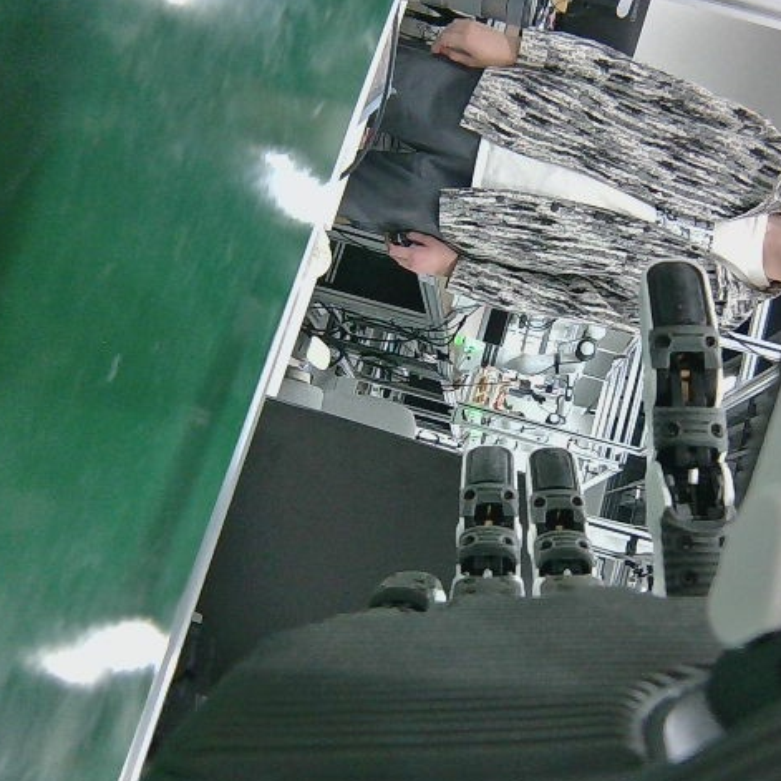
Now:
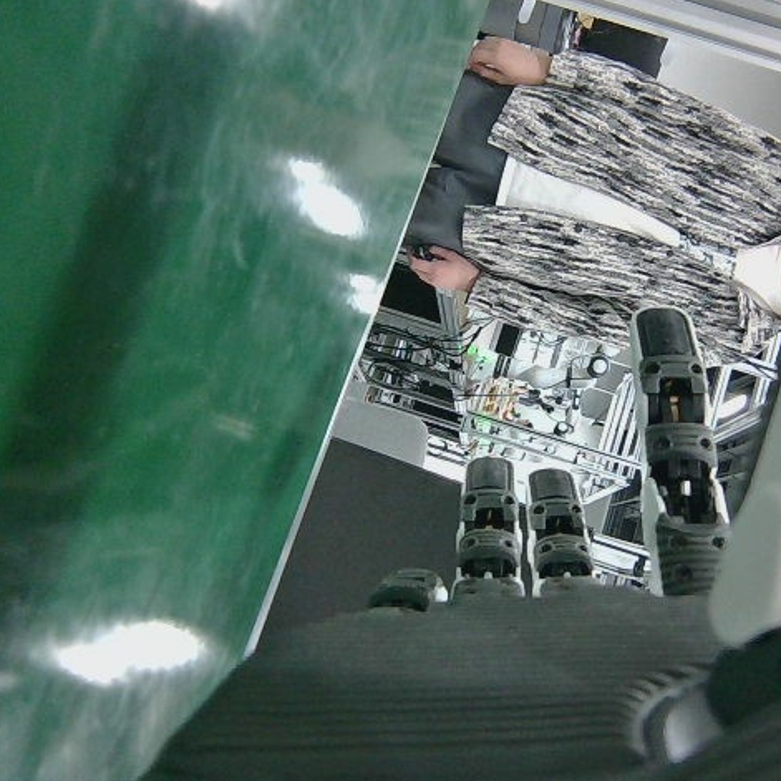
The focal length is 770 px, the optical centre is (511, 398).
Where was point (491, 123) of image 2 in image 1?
[463, 106]
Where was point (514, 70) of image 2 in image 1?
[484, 52]
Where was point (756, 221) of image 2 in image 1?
[732, 193]
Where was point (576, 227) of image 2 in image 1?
[552, 207]
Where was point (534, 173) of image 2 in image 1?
[509, 154]
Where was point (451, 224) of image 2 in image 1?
[428, 209]
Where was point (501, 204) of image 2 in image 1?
[477, 186]
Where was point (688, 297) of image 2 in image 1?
hidden
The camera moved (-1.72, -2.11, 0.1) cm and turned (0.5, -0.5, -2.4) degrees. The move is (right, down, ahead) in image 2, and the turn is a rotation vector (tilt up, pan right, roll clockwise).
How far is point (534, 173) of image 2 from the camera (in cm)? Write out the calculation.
Match in image 1: (509, 154)
Lens distortion: small
Without the rotation = (509, 154) rotated by (-0.5, 0.5, 2.4) degrees = (526, 162)
Disparity in y = 162 - 173 = -11 px
Pixels from centre = 162 - 398 = -236 px
Depth = (focal length * move down - pixels from centre * move ahead) / disparity = (770 * (-2.11) - (-236) * 0.1) / (-11) = (-1624.7 - (-23.6)) / (-11) = -1601.1 / (-11) = 145.6 cm
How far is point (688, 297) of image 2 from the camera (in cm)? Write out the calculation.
Match in image 1: hidden, so can't triangulate
Depth by eye ≈ 153.1 cm
